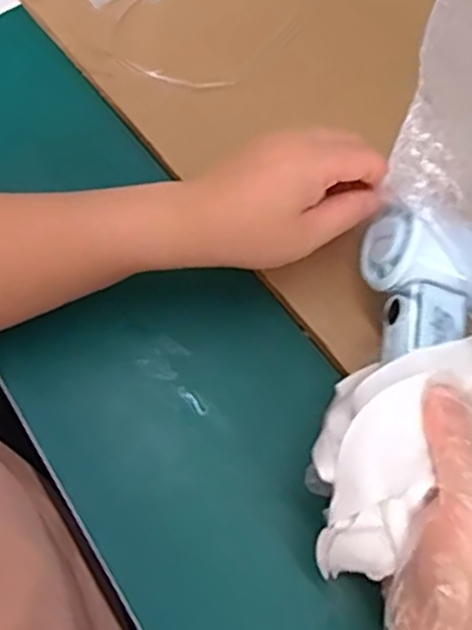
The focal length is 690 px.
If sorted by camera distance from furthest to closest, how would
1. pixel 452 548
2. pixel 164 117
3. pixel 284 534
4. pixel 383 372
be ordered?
1. pixel 164 117
2. pixel 284 534
3. pixel 383 372
4. pixel 452 548

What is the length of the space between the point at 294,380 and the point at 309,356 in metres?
0.02

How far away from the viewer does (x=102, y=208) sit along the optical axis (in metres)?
0.39

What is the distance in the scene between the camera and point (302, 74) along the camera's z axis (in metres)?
0.51

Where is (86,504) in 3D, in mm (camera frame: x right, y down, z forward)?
(-88, 104, 423)

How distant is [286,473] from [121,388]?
10.8 cm

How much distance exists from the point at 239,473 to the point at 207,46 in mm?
332

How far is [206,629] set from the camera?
1.336 feet

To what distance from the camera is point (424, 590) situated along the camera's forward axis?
1.117ft

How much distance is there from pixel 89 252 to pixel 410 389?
18.6 centimetres

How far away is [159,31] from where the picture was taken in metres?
0.53

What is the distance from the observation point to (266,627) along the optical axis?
1.337 ft

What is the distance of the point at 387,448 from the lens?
35.2 centimetres

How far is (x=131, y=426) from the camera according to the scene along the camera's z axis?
43.5 cm

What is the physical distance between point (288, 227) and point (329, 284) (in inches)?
2.98

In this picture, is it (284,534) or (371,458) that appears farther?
(284,534)

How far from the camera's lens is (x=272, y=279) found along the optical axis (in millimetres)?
456

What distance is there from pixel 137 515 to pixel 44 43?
39.5 centimetres

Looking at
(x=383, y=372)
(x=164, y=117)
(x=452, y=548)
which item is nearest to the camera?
(x=452, y=548)

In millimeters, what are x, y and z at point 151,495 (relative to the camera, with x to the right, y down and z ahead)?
(-51, 99, 426)

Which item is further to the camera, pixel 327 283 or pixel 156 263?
pixel 327 283

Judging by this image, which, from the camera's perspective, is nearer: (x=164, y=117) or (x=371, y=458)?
(x=371, y=458)

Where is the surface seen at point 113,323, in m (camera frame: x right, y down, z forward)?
(-0.080, 0.003, 0.446)
